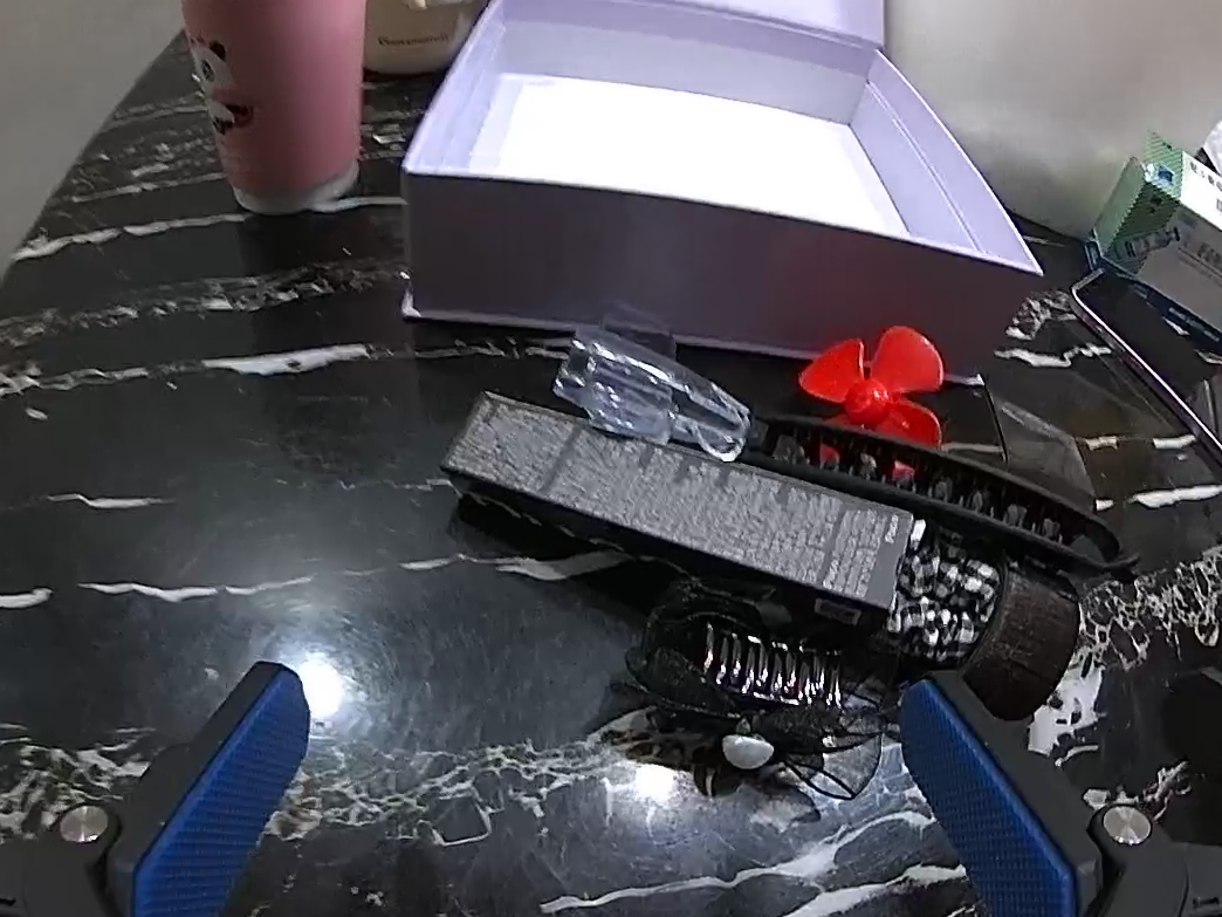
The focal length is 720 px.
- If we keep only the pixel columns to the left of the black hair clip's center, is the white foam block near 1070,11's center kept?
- No
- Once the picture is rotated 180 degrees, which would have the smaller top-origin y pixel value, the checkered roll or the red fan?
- The checkered roll
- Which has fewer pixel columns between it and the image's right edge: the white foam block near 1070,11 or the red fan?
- The white foam block
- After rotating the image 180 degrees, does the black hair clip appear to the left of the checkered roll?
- No
